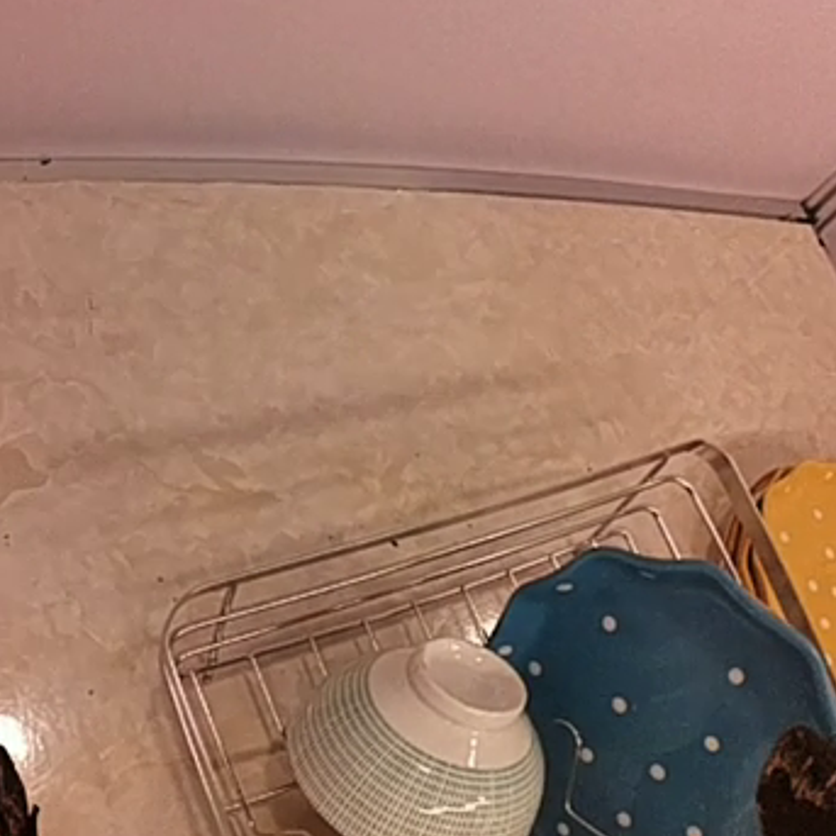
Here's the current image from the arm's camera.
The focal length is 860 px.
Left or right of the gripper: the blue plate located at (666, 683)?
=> right
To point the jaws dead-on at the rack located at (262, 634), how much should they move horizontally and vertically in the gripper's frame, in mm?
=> 58 mm to the left, then 209 mm down
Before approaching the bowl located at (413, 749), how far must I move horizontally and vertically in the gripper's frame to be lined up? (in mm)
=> 12 mm to the right, then 166 mm down
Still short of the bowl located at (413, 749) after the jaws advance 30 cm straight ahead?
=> nope
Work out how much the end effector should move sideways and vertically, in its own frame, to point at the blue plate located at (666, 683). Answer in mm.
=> 113 mm to the right, then 163 mm down
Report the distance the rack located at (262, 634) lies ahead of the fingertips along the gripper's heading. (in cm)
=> approx. 24.5 cm
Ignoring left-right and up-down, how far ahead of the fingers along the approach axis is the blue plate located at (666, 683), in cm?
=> approx. 16.4 cm
